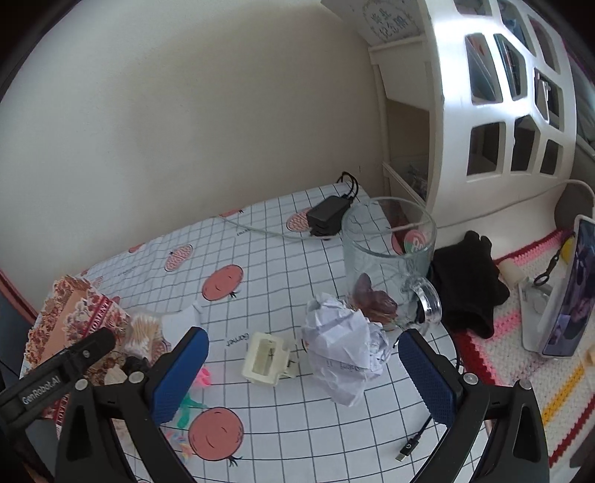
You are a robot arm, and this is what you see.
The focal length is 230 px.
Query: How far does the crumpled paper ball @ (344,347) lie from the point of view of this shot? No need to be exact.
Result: 16 centimetres
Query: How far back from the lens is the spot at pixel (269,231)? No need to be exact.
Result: 41 centimetres
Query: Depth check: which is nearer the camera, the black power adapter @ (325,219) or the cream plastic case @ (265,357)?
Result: The cream plastic case
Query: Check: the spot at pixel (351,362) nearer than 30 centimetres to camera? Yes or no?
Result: Yes
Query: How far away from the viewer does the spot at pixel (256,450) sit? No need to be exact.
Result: 17 centimetres
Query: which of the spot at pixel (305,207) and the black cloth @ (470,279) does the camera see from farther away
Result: The spot at pixel (305,207)
